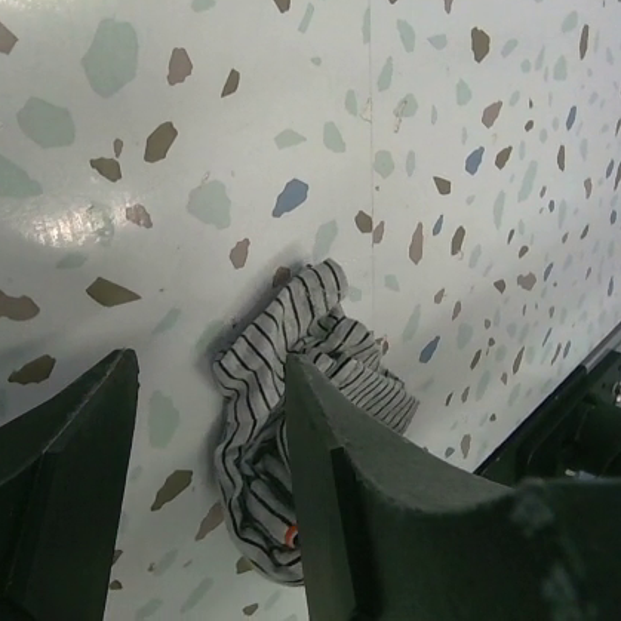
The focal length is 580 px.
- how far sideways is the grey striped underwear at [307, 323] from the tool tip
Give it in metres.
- 0.034 m right or so.
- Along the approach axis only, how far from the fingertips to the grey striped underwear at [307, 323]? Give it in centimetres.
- Roughly 5.3 cm ahead of the tips.
